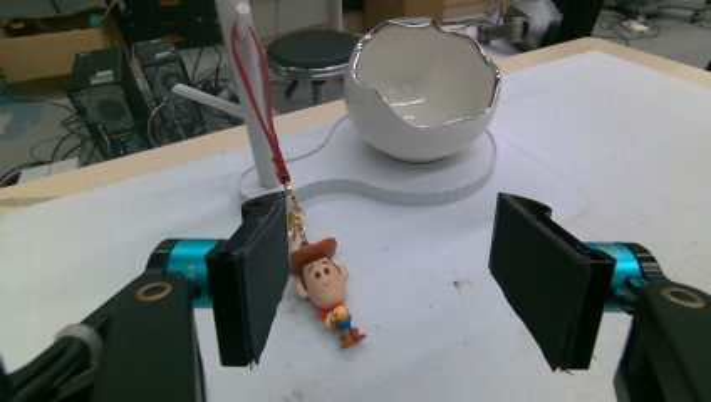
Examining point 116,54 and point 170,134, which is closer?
point 116,54

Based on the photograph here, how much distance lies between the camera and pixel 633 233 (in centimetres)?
28.7

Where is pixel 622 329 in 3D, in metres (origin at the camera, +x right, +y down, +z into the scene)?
(0.168, 0.081, 0.227)

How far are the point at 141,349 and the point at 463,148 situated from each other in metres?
0.30

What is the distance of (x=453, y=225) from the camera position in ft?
0.98

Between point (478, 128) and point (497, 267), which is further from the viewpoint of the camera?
point (478, 128)

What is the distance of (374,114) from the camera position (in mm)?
293

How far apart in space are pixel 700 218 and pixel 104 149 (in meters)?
1.63

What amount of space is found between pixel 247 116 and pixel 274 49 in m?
0.99

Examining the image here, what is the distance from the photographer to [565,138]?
0.39m

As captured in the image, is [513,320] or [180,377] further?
[513,320]

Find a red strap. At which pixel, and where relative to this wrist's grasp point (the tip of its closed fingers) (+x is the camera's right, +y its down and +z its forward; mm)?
(259, 108), offset (-77, -73, 141)

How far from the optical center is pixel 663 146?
37.6cm

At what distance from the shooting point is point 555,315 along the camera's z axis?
7.4 cm

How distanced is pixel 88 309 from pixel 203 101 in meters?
0.16

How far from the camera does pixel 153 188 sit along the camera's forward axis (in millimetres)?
339

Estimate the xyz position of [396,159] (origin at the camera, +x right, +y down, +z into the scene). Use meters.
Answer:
(0.038, -0.039, 0.343)

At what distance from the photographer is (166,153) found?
1.362ft
